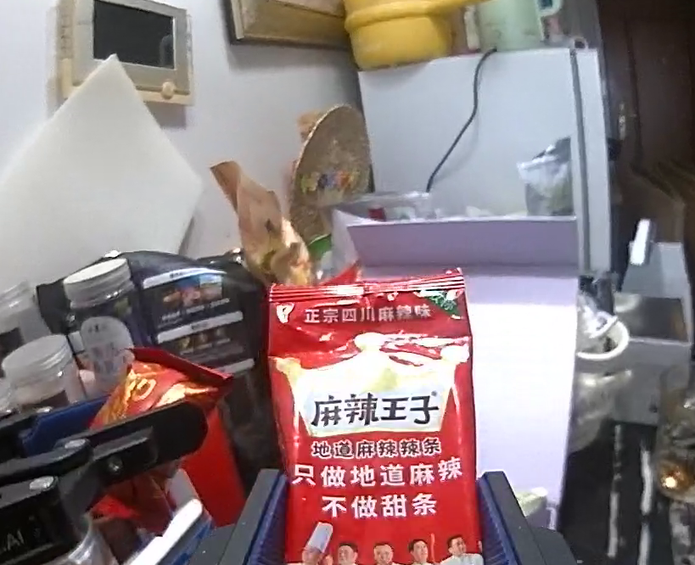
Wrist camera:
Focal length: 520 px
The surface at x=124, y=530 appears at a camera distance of 0.370 m.
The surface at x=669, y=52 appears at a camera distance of 2.927 m.
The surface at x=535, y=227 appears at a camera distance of 0.442 m.
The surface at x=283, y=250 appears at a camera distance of 0.468 m.
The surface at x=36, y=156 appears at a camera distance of 0.493 m.
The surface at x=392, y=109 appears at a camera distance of 1.079 m.
